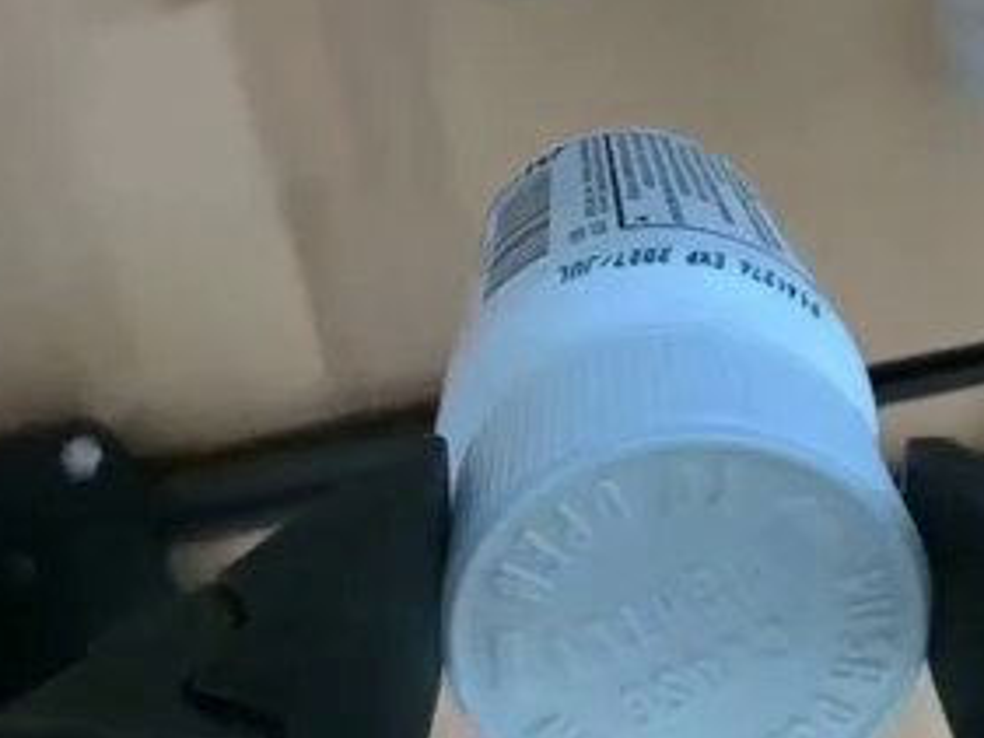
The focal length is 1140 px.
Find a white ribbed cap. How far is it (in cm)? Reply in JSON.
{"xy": [688, 564], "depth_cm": 9.8}
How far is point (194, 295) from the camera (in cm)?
30.1
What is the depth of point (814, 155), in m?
0.255
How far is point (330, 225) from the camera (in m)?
0.298
